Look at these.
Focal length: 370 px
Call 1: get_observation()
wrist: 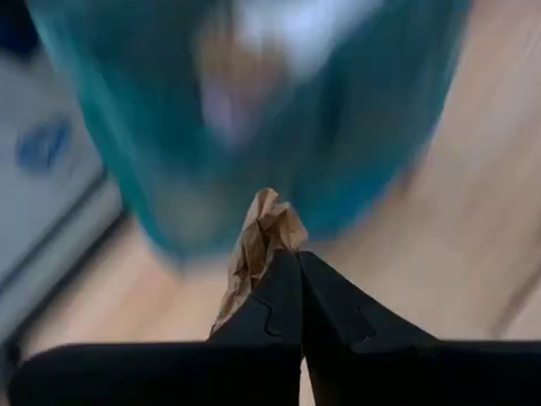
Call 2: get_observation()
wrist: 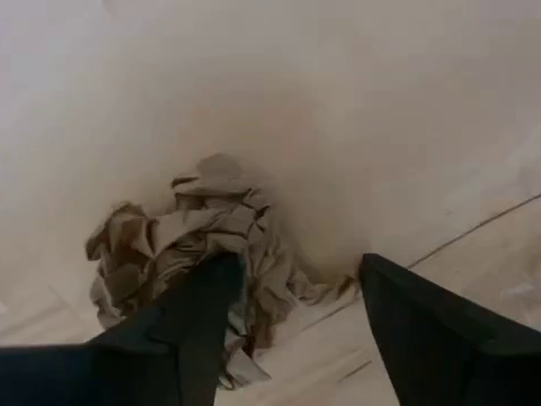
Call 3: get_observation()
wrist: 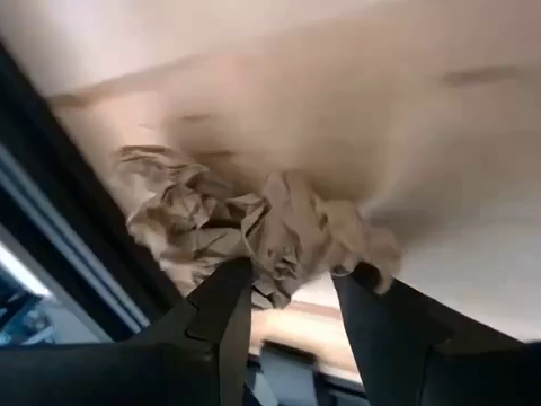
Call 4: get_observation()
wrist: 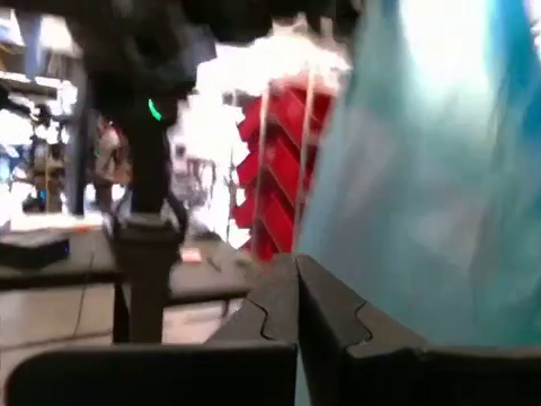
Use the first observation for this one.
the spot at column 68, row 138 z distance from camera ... 166 centimeters
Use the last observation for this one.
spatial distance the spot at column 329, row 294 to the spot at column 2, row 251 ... 92 centimeters
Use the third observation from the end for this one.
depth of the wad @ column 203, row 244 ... 10 centimeters
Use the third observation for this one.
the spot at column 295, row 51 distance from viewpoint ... 6 centimeters
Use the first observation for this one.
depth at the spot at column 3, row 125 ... 184 centimeters
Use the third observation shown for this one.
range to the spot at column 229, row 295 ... 8 centimeters
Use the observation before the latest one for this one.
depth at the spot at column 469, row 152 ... 6 centimeters
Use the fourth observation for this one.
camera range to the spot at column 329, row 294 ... 8 centimeters
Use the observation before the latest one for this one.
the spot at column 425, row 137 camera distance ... 6 centimeters
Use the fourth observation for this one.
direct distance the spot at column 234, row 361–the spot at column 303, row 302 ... 5 centimeters
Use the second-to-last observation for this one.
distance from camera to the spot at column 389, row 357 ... 7 centimeters
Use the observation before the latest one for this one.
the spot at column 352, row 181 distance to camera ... 8 centimeters
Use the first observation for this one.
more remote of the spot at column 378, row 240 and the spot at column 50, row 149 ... the spot at column 50, row 149
